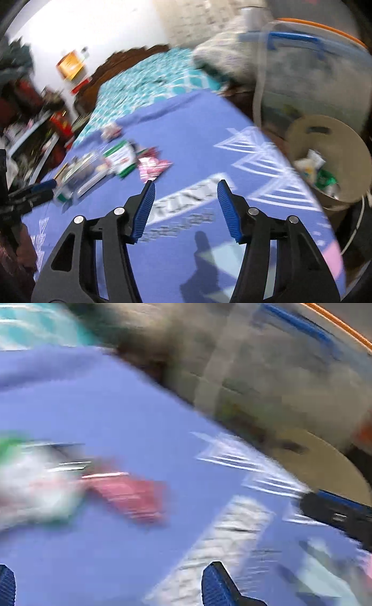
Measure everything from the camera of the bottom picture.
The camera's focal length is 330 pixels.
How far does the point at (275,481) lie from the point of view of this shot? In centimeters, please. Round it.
About 40 centimeters
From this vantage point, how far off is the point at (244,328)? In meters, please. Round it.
About 0.58 meters
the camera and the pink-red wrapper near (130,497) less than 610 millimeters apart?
Yes
